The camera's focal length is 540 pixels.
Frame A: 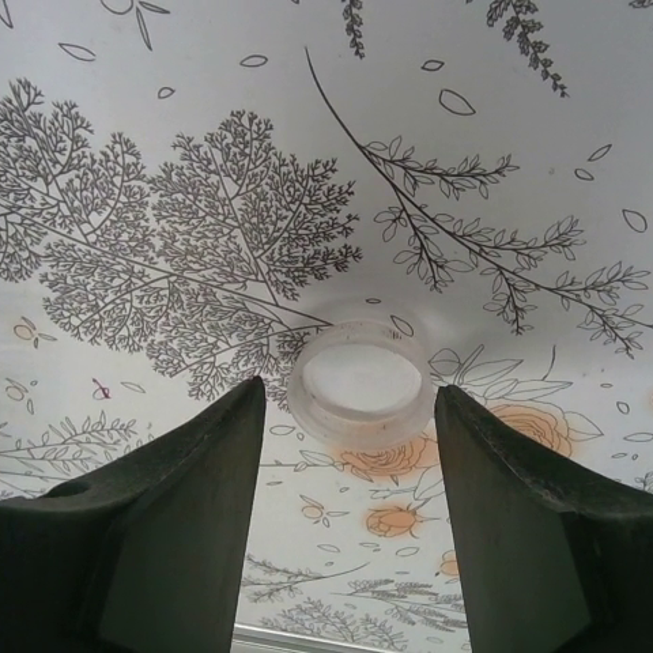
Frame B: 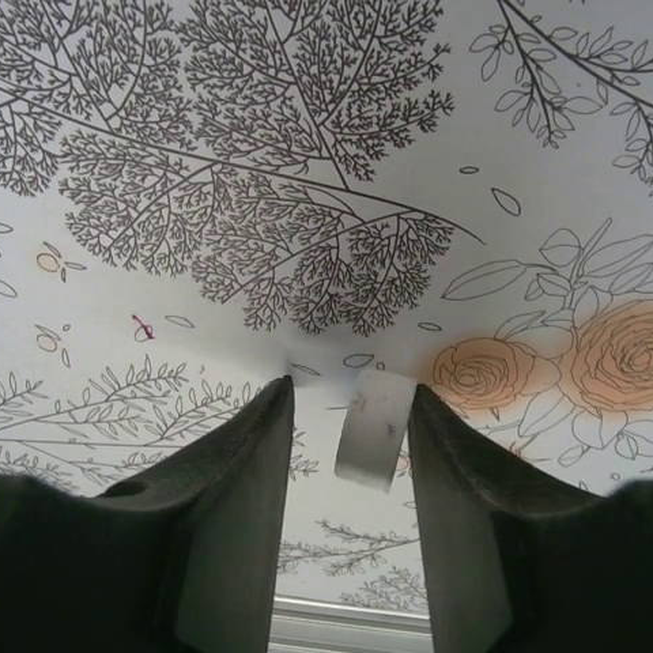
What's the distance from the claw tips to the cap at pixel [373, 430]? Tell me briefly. 0.021 m, roughly.
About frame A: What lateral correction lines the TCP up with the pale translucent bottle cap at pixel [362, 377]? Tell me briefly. Roughly 0.004 m to the right.
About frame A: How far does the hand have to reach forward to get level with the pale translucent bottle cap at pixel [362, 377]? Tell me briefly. Approx. 0.007 m.
